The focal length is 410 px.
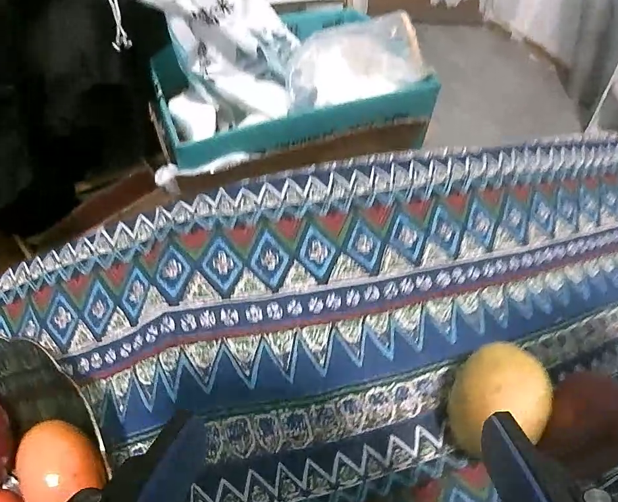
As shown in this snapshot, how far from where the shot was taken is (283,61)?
0.482 m

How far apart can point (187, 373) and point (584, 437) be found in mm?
235

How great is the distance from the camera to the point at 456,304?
11.15 inches

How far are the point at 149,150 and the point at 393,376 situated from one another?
24.34 inches

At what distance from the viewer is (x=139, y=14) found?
0.418 meters

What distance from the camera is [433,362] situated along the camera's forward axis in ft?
0.839

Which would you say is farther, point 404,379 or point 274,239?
point 274,239

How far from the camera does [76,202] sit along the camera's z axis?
70.9cm

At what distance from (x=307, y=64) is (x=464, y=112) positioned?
753 mm

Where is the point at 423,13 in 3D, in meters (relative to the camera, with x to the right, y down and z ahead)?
(0.461, -1.045, 1.479)

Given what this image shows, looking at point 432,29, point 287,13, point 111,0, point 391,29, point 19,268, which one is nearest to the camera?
point 19,268

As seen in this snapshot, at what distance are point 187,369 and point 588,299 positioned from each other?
0.322 m

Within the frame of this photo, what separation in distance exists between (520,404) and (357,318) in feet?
0.413

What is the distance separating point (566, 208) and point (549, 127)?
3.068 feet

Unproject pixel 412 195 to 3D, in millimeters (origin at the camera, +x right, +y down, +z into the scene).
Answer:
(84, -47, 323)

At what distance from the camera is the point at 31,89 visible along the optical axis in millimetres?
425

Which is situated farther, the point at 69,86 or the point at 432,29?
the point at 432,29

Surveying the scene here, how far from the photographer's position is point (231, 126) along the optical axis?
49.8cm

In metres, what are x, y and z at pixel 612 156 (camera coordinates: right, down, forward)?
(0.346, -0.124, 0.364)

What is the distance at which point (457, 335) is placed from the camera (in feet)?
0.882

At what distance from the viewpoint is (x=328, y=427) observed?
223 millimetres

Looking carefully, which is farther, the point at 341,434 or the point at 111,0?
the point at 111,0

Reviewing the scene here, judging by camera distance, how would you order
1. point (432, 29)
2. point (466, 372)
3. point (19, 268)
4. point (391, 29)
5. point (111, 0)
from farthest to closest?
point (432, 29), point (391, 29), point (111, 0), point (19, 268), point (466, 372)
